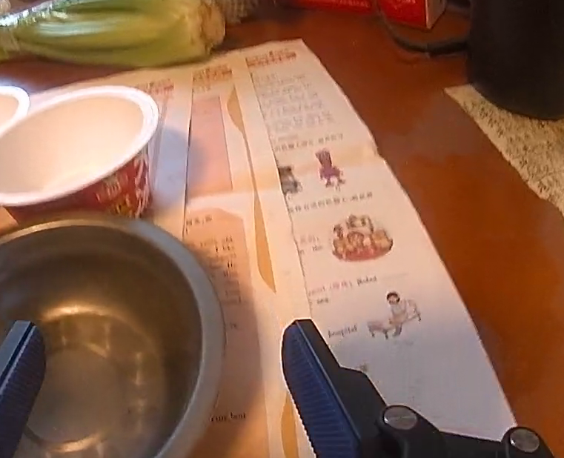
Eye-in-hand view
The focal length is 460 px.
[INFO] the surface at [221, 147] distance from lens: 11 inches
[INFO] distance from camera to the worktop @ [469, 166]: 10 inches
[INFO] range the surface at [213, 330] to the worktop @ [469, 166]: 8 inches
